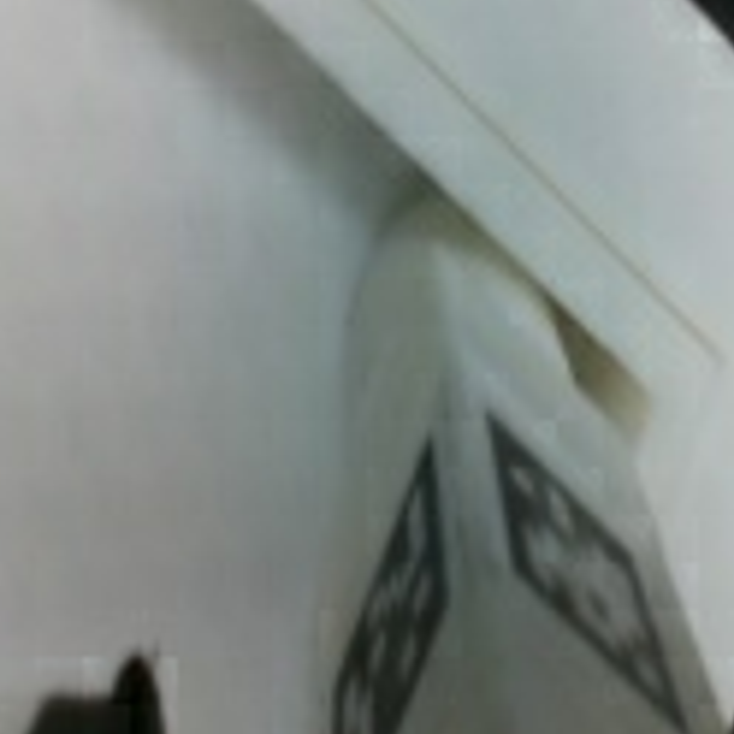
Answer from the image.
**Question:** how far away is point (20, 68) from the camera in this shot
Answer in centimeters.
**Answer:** 14.3 centimeters

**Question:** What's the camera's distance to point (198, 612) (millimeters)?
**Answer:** 162 millimeters

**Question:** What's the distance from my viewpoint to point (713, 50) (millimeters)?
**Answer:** 115 millimeters

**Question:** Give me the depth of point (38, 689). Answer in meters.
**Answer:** 0.164 meters

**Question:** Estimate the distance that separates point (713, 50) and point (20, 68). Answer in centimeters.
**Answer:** 9.9 centimeters

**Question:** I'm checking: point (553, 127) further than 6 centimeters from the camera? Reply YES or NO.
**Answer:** YES

